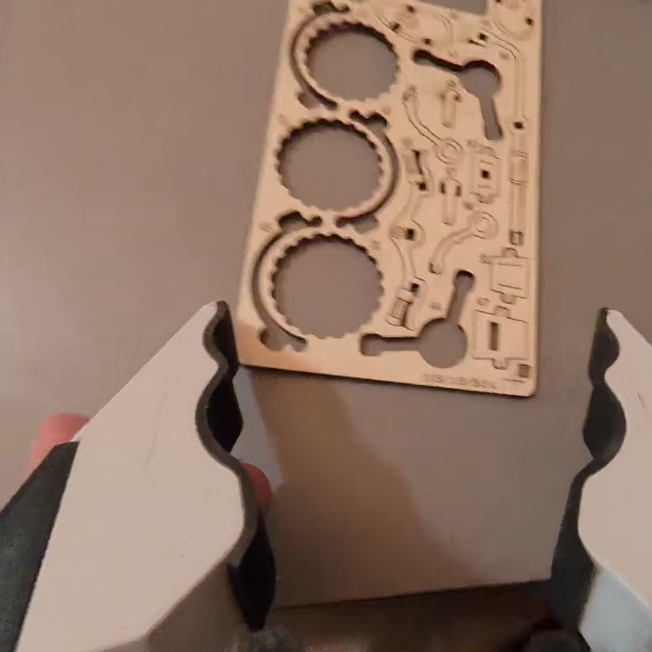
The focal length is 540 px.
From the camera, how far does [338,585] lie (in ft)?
0.469

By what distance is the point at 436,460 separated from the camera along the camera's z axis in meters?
0.153

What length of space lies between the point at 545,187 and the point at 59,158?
0.505 ft

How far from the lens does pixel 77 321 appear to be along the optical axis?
0.165m

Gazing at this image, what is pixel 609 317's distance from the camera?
11.6 cm

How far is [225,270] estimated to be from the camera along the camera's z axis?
17.1cm

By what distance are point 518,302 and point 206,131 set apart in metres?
0.113

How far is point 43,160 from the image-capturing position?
7.11 inches

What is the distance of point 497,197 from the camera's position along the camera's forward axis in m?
0.179

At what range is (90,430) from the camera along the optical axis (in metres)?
0.097

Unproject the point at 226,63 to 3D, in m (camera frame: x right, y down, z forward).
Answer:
(-0.030, -0.086, 0.194)

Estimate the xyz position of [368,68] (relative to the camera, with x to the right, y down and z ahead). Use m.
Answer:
(0.017, -0.089, 0.195)

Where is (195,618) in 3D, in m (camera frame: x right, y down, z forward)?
(-0.015, 0.035, 0.066)

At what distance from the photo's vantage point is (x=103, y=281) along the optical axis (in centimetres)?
16.9
